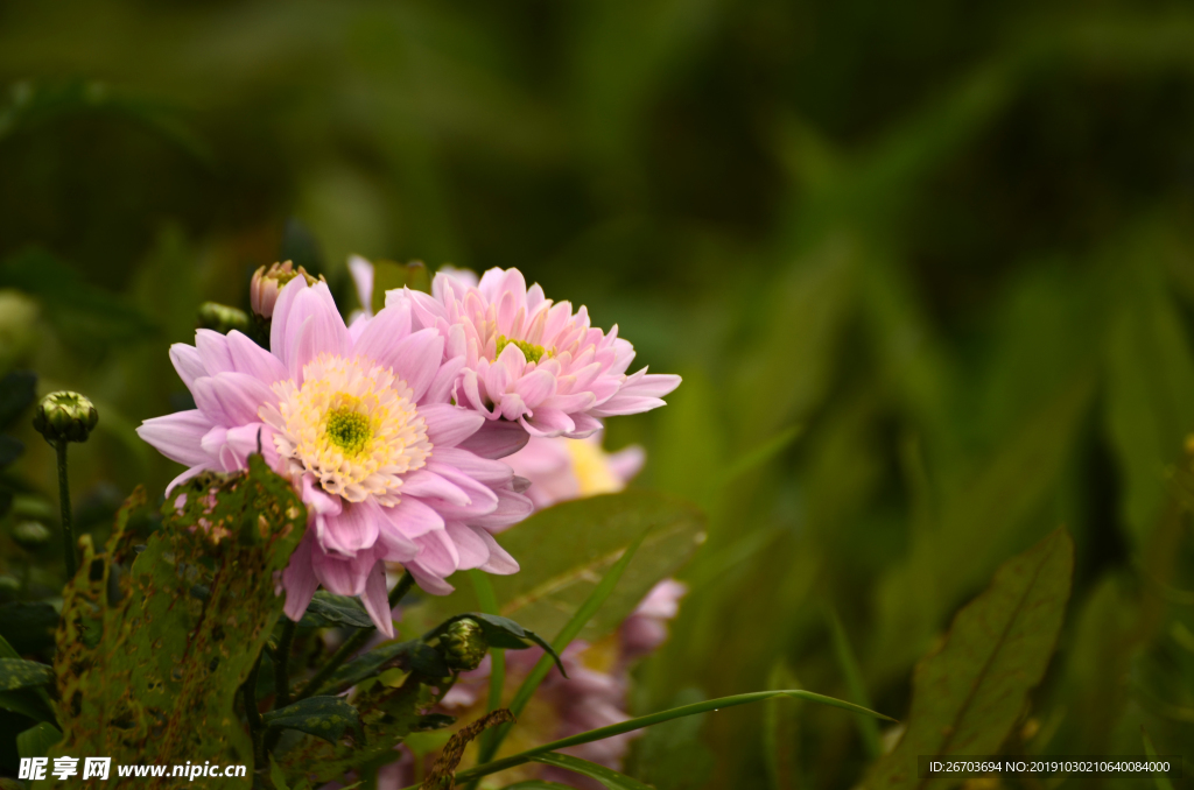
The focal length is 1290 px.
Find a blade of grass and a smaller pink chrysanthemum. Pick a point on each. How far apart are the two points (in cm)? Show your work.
Blade of grass: at (563, 640), depth ≈ 20.5 cm
Smaller pink chrysanthemum: at (534, 354), depth ≈ 17.3 cm
Gap in the image plane ≈ 4.4 cm
Depth gap = 20.5 - 17.3 = 3.2 cm
Straight-line distance = sqrt(gap in the image plane^2 + depth gap^2) = sqrt(4.4^2 + 3.2^2) = 5.4 cm
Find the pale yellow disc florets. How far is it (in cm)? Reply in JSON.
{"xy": [349, 428], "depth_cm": 16.2}
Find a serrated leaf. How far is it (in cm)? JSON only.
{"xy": [583, 559], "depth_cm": 22.8}
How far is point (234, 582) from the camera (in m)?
0.165
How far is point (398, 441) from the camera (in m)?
0.164
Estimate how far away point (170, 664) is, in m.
0.171
